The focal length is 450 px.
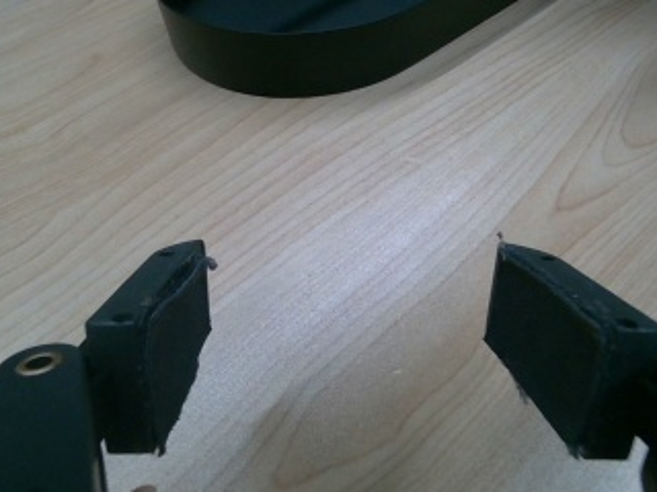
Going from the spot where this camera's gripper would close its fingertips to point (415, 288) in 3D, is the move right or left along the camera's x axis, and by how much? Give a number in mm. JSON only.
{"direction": "right", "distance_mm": 24}

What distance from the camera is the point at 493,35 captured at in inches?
8.77

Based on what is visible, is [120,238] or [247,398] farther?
[120,238]

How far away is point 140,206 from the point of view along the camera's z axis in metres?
0.17

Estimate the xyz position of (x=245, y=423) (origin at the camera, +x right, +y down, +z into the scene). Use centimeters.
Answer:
(-2.3, 5.0, 12.3)

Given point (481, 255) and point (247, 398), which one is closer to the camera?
point (247, 398)

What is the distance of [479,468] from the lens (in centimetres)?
11.6

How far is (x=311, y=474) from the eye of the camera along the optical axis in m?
0.12

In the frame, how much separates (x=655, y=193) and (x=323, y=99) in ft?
0.44

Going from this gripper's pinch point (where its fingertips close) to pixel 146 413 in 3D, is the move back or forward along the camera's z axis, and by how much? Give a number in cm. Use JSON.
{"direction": "back", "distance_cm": 4.4}

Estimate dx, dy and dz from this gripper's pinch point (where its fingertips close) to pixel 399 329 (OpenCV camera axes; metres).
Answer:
(0.018, 0.018, 0.024)

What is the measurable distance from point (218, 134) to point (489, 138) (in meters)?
0.11

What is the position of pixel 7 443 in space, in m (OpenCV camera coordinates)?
(-0.038, 0.023, 0.050)

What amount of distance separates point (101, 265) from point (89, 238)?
0.01 meters

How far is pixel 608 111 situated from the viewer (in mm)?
189

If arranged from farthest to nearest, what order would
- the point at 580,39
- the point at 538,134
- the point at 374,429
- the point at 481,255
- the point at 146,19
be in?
1. the point at 146,19
2. the point at 580,39
3. the point at 538,134
4. the point at 481,255
5. the point at 374,429

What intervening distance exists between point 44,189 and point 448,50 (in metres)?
0.19

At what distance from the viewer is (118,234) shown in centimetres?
16.2

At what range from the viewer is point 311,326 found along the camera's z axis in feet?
0.46

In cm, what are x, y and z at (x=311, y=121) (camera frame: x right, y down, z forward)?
(-0.8, -5.4, 19.2)

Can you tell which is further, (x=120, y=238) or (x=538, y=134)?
(x=538, y=134)

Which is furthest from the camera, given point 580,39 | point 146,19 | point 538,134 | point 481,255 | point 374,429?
point 146,19

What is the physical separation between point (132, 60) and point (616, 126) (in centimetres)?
22.6

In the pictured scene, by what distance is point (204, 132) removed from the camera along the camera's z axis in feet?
0.63

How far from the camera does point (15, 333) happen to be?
14.1cm

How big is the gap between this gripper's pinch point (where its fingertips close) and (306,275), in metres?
0.04

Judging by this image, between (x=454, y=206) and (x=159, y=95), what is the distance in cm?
14.6
